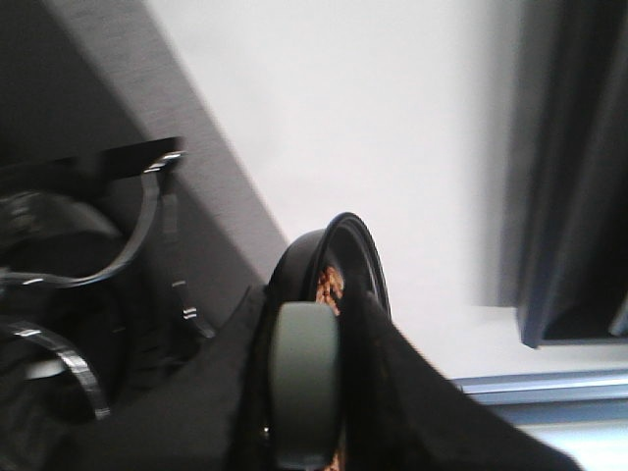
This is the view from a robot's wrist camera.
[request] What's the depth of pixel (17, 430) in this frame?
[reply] 18.5 centimetres
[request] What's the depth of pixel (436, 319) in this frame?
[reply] 85.4 centimetres
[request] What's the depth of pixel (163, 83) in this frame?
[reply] 38.7 centimetres
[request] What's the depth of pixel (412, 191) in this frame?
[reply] 55.7 centimetres
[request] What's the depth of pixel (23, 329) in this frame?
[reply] 19.3 centimetres
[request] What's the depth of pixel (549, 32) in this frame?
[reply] 38.0 centimetres
